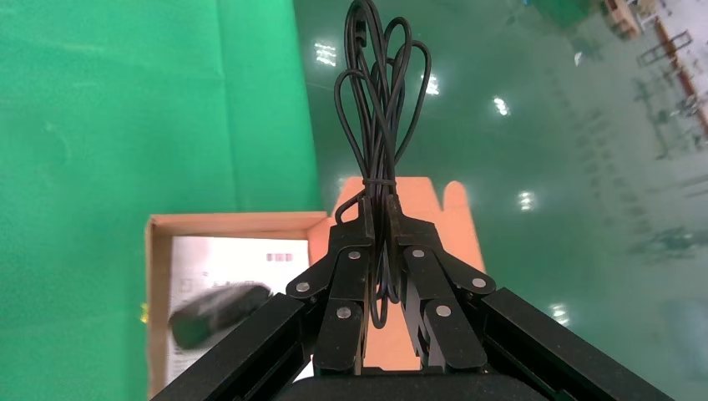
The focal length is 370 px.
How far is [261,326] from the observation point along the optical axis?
8.6 centimetres

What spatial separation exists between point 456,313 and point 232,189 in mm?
356

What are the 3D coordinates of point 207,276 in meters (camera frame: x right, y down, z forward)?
(-0.144, 0.070, 0.352)

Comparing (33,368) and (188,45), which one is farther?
(188,45)

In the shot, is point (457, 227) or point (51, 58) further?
point (457, 227)

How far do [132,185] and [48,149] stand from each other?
70 millimetres

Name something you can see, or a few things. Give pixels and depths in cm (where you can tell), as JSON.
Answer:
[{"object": "cord", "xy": [381, 109]}, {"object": "mouse", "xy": [219, 314], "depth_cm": 33.6}, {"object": "box", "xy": [158, 283], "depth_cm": 32.7}]

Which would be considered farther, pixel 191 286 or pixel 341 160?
pixel 341 160

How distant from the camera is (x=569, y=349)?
0.078m

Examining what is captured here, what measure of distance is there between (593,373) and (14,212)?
0.389 m

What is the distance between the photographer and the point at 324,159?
1.600 ft

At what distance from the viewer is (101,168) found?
0.336 m

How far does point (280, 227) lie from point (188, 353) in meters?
0.144

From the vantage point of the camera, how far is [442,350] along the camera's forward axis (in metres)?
0.077

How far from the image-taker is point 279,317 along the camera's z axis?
3.50 inches

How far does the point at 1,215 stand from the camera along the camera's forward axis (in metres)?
0.284

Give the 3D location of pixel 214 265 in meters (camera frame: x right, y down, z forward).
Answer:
(-0.141, 0.060, 0.359)

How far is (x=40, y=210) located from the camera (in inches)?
11.80
